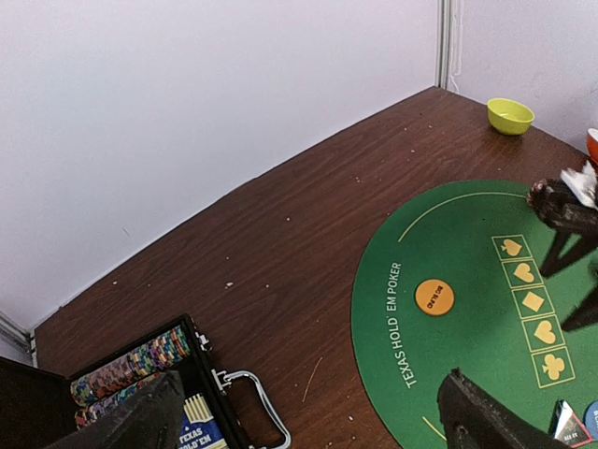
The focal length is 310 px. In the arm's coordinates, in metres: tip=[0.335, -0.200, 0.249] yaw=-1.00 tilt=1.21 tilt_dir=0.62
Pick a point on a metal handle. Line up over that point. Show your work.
Metal handle: pixel (231, 376)
Where the gripper would land: below the picture
Gap right in the picture ≈ -0.120 m
Gap up in the picture ≈ 0.077 m
Picture right, in the arm's axes = (cos(yaw), sin(yaw)) = (cos(-1.00), sin(-1.00)) = (0.540, -0.841)
Picture up, in the arm's axes = (-sin(yaw), cos(yaw)) = (0.841, 0.540)
Move = gap right × picture right + gap up × picture up = -0.120 × (0.540, -0.841) + 0.077 × (0.841, 0.540) = (0.000, 0.142) m
New position = tip + move = (0.335, -0.200) + (0.000, 0.142) = (0.335, -0.058) m
Distance to move = √(0.000² + 0.142²) = 0.142 m
Already lined up (within 0.02 m)? 0.142 ≥ 0.02, so no
